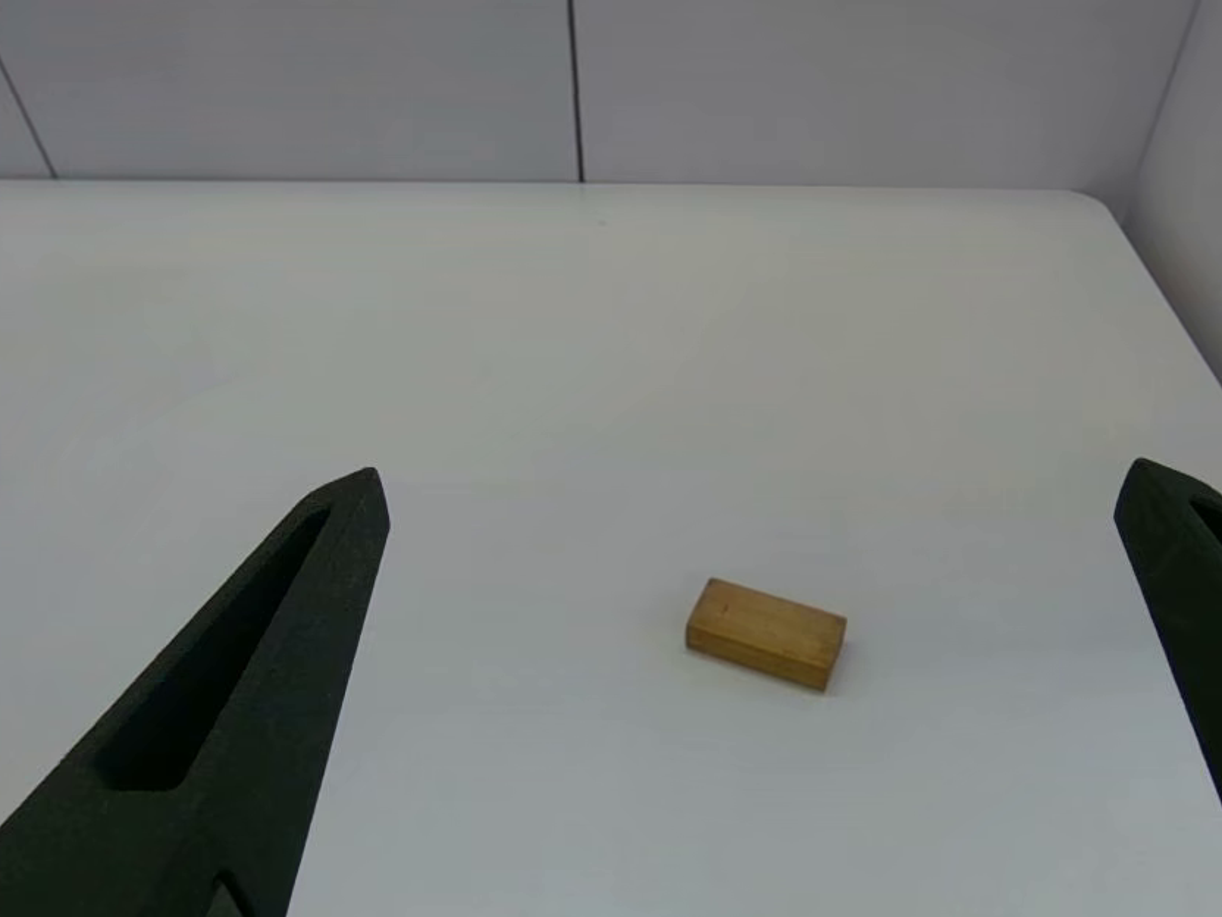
Prompt: Edge to edge, how wide is the rectangular block (millimetres)? No need to be exact. Spell it out.
Response: Thirty millimetres

Prompt: Compute the depth of the rectangular block in camera coordinates. (Unit: millimetres) No need to be exact. Spell it out.
Response: Three hundred fifty-five millimetres

Prompt: The rectangular block, length end to end (millimetres)? No need to be exact. Spell it out.
Response: Fifty-seven millimetres

